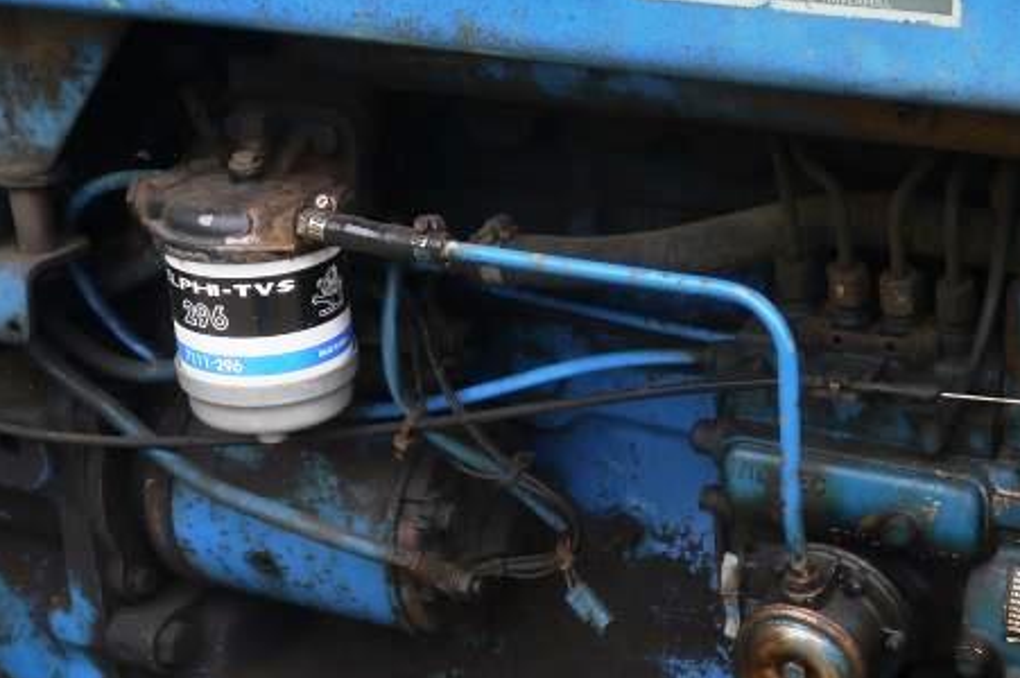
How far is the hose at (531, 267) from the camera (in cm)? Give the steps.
Edge pixels: (299, 218), (805, 559)
Real size ≈ 29.0 cm
Size in pixels = √((805 - 299)² + (559 - 218)²) = 610 px
Focal length ≈ 1870 px
Depth = focal length × real size / size in pixels = 1870 × 29.0 / 610 = 88.9 cm
